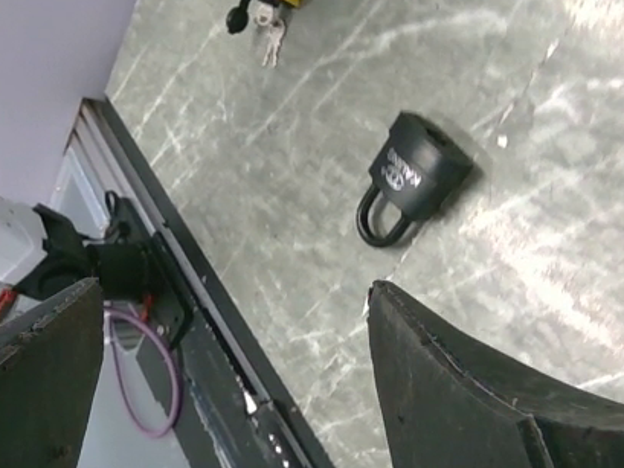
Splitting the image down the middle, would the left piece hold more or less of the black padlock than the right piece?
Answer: less
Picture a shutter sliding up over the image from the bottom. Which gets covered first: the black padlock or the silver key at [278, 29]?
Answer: the black padlock
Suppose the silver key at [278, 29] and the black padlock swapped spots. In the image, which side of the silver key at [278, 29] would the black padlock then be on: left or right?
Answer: left
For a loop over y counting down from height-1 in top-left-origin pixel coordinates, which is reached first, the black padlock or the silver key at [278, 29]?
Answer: the black padlock
